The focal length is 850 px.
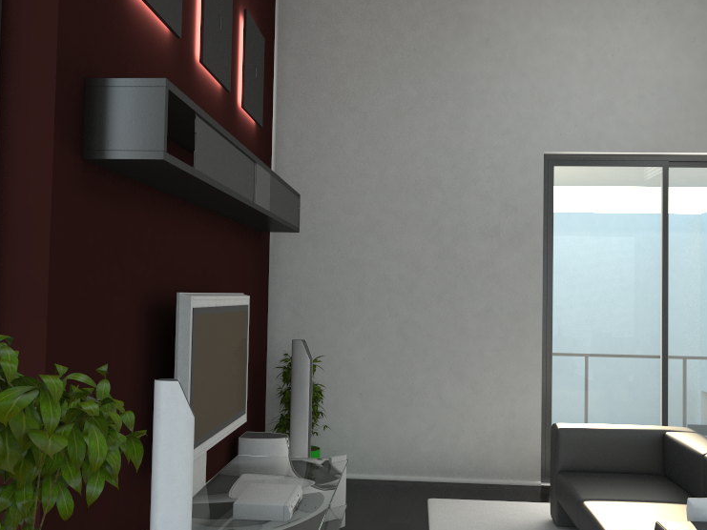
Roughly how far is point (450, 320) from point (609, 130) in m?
2.02

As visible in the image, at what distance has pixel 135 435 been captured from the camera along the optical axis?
4.28 feet

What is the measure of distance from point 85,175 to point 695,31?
18.2 feet

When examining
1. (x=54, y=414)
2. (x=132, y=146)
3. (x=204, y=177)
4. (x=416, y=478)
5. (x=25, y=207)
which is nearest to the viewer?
(x=54, y=414)

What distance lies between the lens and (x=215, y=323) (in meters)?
4.37

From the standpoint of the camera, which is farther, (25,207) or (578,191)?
(578,191)

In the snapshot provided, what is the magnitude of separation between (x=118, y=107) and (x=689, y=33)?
5384 mm

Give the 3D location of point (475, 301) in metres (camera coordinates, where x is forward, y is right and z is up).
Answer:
(6.93, 1.00, -0.30)

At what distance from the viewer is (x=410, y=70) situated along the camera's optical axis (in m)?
7.04

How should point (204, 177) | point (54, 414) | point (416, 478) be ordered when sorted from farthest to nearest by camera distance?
point (416, 478)
point (204, 177)
point (54, 414)

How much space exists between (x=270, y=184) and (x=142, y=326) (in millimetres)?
1747

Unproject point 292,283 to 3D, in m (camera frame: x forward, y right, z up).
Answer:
(7.05, -0.51, -0.15)

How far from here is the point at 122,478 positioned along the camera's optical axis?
11.8 feet

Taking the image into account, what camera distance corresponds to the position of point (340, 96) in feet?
23.2

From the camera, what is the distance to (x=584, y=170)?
700 cm

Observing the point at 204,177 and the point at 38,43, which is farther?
the point at 204,177

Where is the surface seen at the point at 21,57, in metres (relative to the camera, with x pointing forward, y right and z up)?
(2.86, -1.13, 0.71)

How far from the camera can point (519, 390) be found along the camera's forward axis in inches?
271

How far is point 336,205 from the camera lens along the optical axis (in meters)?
7.04

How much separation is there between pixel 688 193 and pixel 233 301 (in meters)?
4.13

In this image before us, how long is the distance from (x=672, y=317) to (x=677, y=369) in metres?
0.42

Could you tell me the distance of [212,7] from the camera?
4.75m

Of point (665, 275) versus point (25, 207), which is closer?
point (25, 207)
